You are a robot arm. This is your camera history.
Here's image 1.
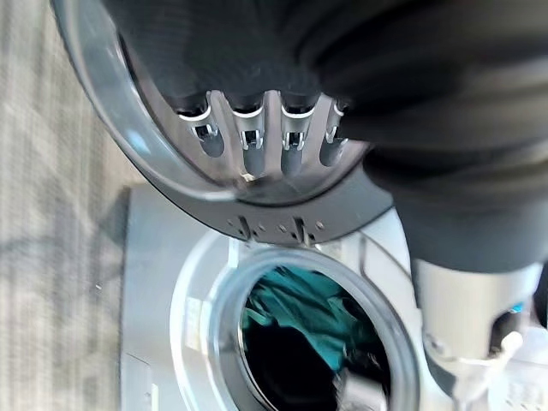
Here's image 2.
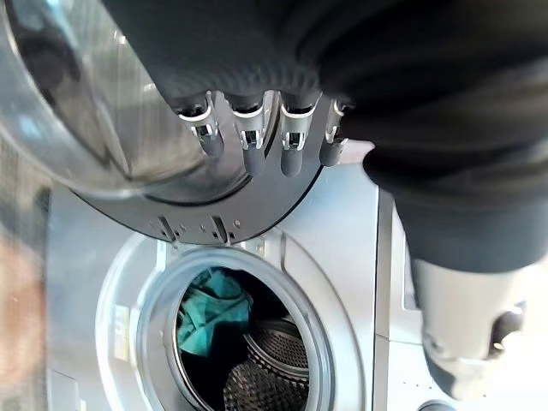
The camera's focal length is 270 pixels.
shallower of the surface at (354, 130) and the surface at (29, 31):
the surface at (354, 130)
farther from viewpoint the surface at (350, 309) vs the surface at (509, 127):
the surface at (350, 309)
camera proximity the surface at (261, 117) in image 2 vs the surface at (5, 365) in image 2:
the surface at (261, 117) in image 2
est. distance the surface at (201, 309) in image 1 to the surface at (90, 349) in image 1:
247 mm
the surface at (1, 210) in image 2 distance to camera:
445 mm
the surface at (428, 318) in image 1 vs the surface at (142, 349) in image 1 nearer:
the surface at (428, 318) in image 1
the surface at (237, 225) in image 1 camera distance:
395 mm
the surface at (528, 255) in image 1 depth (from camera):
67 mm
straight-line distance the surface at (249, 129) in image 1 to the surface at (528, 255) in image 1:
121 mm
